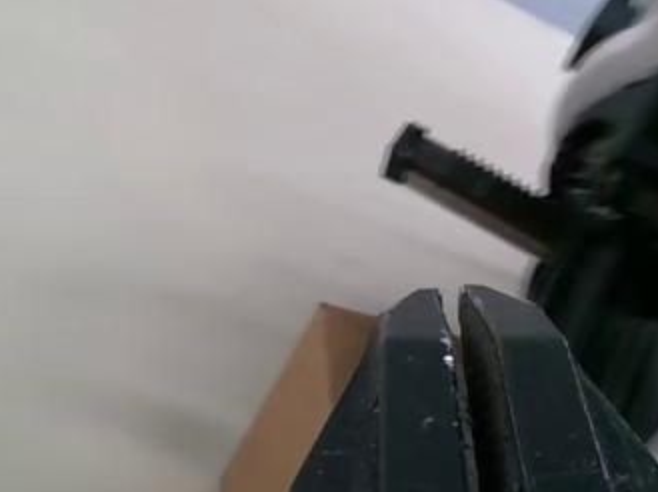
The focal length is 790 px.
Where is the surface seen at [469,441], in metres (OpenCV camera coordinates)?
(0.012, 0.016, 0.065)

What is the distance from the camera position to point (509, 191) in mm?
177

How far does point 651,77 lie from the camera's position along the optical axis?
15.0 centimetres

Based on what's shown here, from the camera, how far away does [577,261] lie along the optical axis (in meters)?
0.159

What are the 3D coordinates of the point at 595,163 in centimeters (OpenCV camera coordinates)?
(5.5, -1.7, 15.8)

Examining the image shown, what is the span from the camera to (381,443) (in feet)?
0.215

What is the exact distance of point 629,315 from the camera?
0.500ft

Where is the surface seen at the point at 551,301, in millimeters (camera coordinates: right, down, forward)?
(46, 11, 162)

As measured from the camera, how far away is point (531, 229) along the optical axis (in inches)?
6.84

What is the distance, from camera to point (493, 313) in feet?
0.267

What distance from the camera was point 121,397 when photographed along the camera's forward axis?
0.205 meters

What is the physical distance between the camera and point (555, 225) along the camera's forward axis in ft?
0.565
